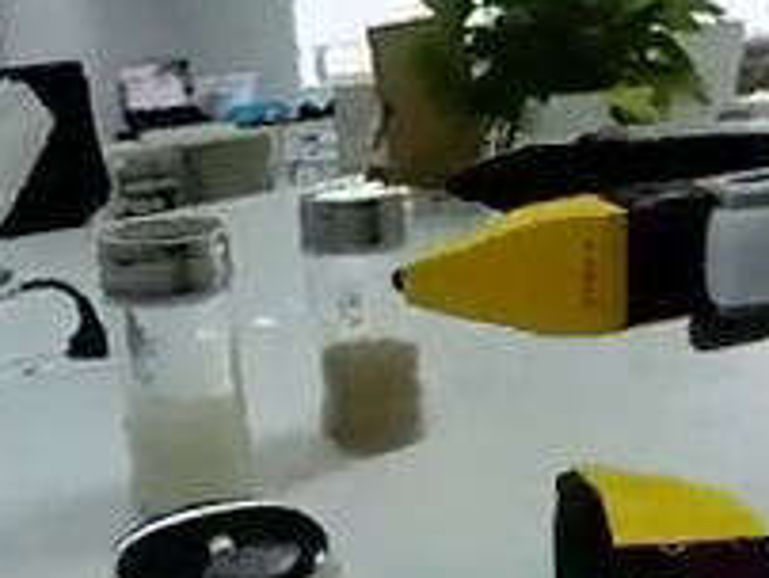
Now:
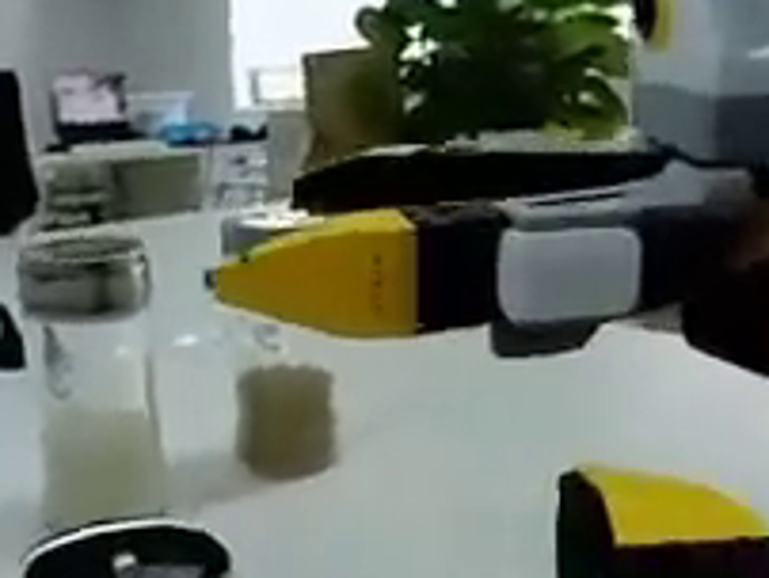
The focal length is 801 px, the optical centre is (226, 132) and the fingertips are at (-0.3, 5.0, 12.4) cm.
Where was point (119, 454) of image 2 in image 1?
[205, 437]
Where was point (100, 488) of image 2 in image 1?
[187, 472]
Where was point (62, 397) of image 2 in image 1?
[145, 382]
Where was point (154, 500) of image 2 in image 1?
[241, 481]
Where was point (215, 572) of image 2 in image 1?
[312, 552]
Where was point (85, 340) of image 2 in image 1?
[167, 324]
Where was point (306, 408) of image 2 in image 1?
[390, 382]
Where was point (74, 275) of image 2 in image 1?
[153, 258]
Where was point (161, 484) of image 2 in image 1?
[248, 466]
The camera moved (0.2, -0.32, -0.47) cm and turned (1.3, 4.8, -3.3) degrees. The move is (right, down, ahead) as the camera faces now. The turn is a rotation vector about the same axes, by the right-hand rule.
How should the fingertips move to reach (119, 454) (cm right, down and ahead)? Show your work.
In image 1: (205, 437)
Lens distortion: too large to triangulate
Depth by eye ≈ 30.4 cm
Right of the camera ≈ -4.3 cm
Down from the camera ≈ 13.0 cm
From the fingertips = (right, down, depth) - fingertips = (-4.3, 13.0, 30.4) - (-0.3, 5.0, 12.4) = (-4.0, 8.0, 18.0) cm
If I closed now, would that point be between the fingertips? no
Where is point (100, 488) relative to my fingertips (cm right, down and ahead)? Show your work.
In image 1: (187, 472)
Lens distortion: too large to triangulate
Depth by eye ≈ 30.1 cm
Right of the camera ≈ -5.1 cm
Down from the camera ≈ 14.5 cm
From the fingertips = (right, down, depth) - fingertips = (-5.1, 14.5, 30.1) - (-0.3, 5.0, 12.4) = (-4.8, 9.5, 17.7) cm
If I closed now, would that point be between the fingertips? no
